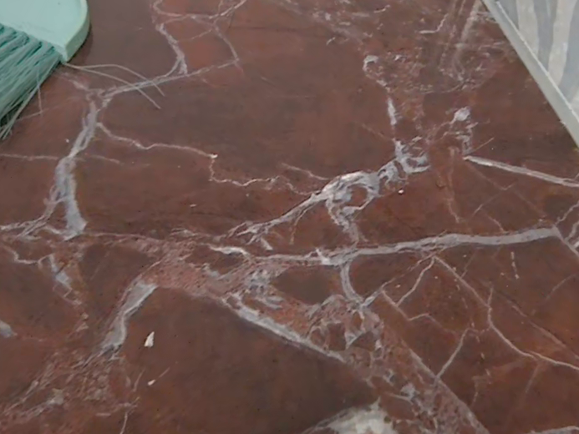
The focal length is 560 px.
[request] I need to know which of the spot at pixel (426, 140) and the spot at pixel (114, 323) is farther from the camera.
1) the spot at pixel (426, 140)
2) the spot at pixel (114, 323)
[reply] 1
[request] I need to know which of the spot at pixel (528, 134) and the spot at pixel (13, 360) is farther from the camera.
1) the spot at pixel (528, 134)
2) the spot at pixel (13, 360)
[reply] 1
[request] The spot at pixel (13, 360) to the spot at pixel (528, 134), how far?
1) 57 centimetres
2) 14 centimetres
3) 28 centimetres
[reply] 3
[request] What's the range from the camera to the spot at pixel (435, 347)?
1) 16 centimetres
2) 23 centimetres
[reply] 2
